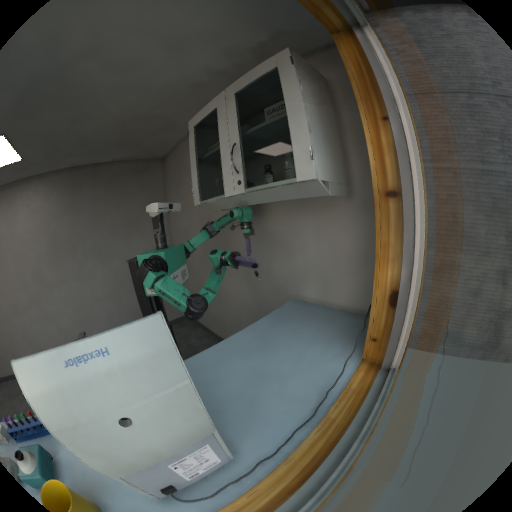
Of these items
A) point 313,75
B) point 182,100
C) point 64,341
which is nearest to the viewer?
point 313,75

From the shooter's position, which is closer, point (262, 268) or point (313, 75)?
point (313, 75)

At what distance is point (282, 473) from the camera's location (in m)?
0.263

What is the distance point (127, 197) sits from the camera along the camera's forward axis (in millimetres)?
2164

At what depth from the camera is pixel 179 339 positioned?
2376mm

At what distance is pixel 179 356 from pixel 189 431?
0.156 m

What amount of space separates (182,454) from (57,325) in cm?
279.1

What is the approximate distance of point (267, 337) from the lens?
2.961ft

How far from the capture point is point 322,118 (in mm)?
673

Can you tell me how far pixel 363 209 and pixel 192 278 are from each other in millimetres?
2157

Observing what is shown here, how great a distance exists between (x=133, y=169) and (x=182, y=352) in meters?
2.472

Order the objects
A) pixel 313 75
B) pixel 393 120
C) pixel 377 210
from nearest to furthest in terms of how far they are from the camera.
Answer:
pixel 393 120 < pixel 377 210 < pixel 313 75

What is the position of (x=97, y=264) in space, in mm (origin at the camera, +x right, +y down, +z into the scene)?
(-2018, 108, 1957)

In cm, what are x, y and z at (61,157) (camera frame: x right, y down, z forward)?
(-211.3, -107.0, 120.3)

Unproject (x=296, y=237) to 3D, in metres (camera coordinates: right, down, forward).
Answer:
(0.246, -0.112, 1.181)

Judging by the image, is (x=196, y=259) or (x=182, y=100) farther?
(x=196, y=259)

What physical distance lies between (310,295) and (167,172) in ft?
8.013

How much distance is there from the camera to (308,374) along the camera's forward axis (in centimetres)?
62.7

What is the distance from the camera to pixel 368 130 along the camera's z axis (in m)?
0.447

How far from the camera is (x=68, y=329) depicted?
1.630 metres

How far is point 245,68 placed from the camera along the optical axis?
880mm

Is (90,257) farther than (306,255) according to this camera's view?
Yes

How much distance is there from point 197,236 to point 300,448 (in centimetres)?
115.0
